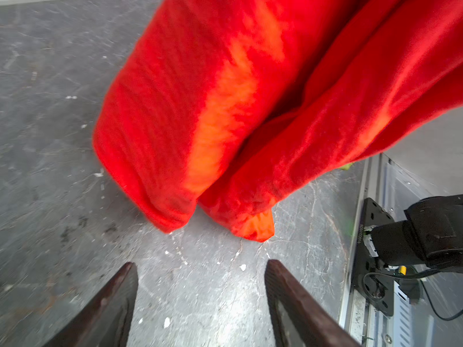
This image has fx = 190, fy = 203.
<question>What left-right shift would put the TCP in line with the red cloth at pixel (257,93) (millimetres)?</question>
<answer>Right by 29 mm</answer>
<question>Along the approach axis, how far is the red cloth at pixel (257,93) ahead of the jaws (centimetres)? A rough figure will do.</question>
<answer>4 cm</answer>
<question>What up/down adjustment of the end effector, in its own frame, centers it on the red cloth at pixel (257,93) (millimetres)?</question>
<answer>Up by 74 mm</answer>
